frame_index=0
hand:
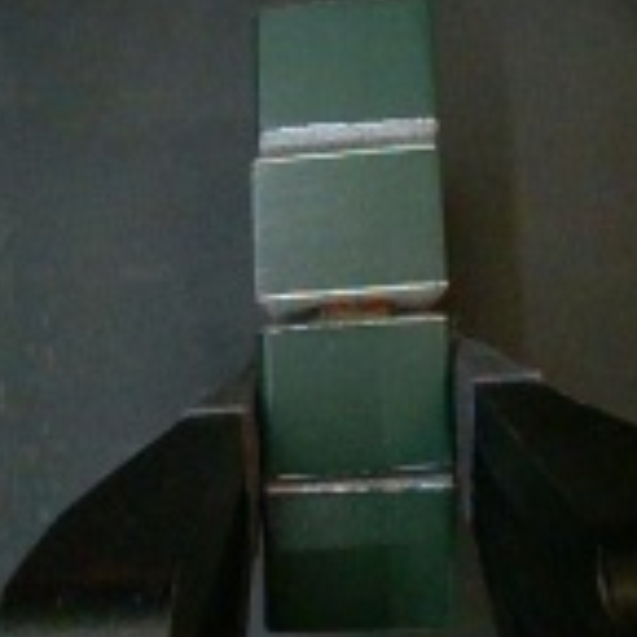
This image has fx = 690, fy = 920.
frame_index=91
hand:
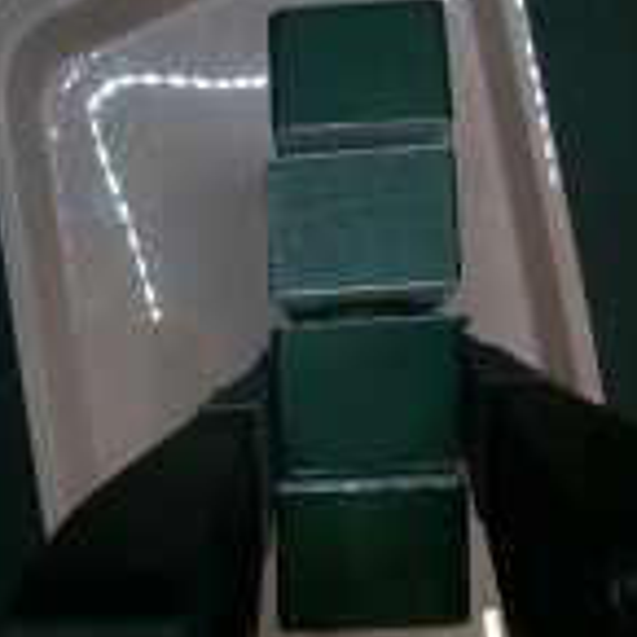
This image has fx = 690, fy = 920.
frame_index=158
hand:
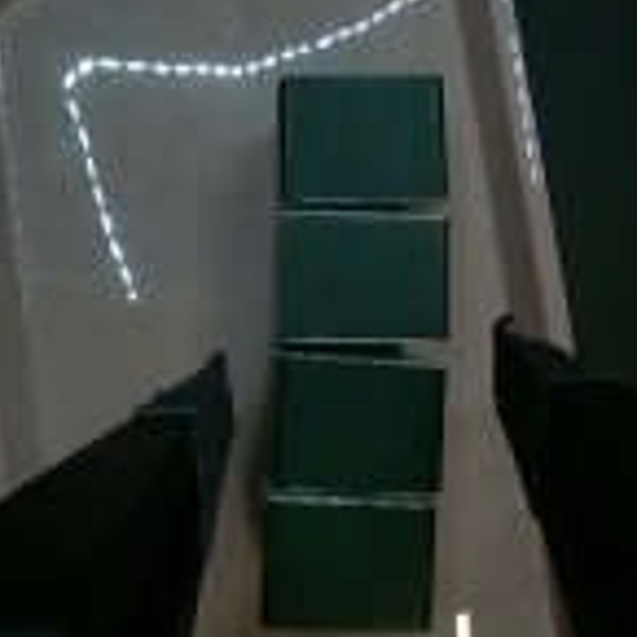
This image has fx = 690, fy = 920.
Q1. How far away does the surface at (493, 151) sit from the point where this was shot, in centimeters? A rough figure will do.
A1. Around 18 cm.

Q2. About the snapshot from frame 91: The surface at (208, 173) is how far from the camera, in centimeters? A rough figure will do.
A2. Its depth is about 20 cm.

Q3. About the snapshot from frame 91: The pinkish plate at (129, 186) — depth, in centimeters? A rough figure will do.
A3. About 20 cm from the camera.

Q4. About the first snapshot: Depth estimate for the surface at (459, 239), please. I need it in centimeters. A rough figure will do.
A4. The depth is 21 cm.

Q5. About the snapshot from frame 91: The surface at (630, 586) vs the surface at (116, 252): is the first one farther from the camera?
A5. No.

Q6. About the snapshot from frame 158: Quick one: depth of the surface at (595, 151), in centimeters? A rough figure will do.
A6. It's 19 cm away.

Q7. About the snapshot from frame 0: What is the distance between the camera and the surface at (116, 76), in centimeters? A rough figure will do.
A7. Somewhere near 22 cm.

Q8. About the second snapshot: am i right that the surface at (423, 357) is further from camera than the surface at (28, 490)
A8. No.

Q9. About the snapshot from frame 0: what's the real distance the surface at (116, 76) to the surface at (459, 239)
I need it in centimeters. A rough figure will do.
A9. Approximately 11 cm.

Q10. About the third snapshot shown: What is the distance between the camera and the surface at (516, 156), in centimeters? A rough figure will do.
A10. 18 cm or so.

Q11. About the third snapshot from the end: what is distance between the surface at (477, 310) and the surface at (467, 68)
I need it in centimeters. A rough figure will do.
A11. That's roughly 6 cm.

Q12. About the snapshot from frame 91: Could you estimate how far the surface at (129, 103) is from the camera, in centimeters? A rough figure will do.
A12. I'd say 20 cm.

